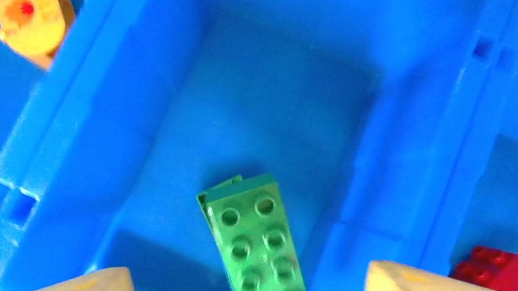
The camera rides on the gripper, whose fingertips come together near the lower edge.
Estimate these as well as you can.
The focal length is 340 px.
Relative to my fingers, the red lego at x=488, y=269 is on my right.
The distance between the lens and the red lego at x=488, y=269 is 0.216 m.
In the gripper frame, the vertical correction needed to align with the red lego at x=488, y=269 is 0.090 m down.
